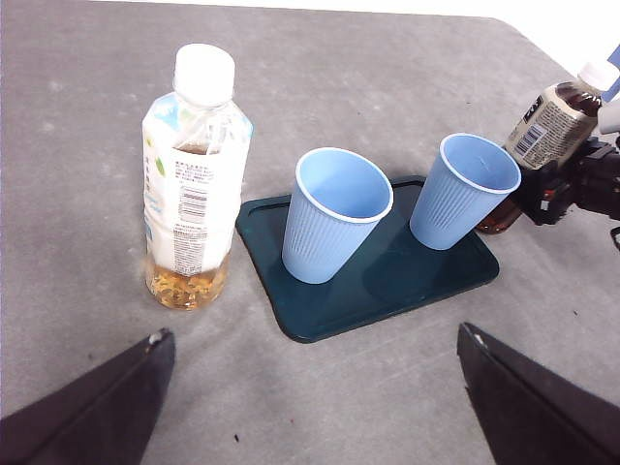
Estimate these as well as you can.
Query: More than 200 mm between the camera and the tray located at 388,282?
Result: Yes
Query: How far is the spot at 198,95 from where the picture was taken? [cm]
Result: 23.3 cm
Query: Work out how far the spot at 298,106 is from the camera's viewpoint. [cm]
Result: 59.2 cm
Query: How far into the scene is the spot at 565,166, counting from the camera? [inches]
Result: 17.5 in
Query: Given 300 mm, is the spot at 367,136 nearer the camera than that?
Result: No
